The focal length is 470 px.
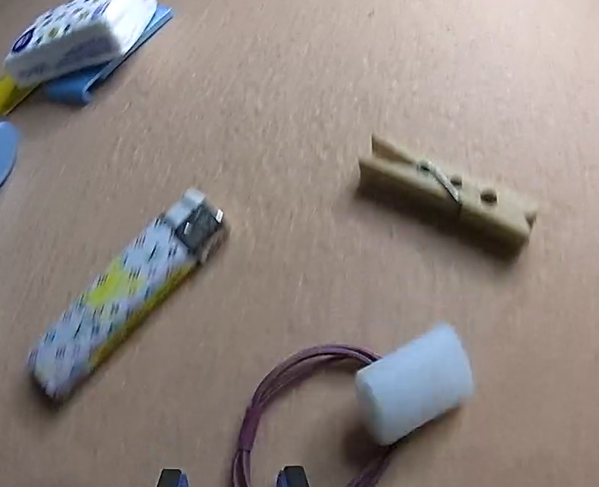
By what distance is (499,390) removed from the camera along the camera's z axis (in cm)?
12.0

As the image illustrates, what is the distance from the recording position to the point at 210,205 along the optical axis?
6.52 inches

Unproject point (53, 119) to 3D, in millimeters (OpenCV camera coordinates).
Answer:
(-123, -72, 215)

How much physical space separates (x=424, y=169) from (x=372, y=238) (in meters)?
0.028

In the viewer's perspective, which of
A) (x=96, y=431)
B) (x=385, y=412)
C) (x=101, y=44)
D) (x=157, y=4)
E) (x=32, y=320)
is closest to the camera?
(x=385, y=412)

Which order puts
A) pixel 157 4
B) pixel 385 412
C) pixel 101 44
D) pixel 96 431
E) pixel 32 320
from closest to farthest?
pixel 385 412 < pixel 96 431 < pixel 32 320 < pixel 101 44 < pixel 157 4

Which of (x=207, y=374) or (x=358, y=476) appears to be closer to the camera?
(x=358, y=476)

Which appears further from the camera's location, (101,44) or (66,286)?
(101,44)

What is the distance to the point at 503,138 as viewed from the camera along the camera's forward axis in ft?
0.534

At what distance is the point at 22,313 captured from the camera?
15.8cm

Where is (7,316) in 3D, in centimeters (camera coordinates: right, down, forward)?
(-11.6, 2.4, 15.9)

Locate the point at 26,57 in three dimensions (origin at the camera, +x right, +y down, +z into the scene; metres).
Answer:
(-0.134, -0.108, 0.203)

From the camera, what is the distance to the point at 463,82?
18.0 centimetres

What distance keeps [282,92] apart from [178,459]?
14.6 cm

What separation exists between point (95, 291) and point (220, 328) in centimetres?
4.4

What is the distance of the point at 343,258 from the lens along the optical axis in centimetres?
14.7

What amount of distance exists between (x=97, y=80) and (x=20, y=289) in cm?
12.2

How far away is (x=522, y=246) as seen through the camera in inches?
5.46

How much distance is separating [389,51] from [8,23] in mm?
314

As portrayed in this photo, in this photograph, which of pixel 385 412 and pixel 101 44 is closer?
pixel 385 412

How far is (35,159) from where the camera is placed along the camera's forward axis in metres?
0.202

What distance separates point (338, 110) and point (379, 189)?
4.2 centimetres

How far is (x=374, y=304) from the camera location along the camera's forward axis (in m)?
0.138
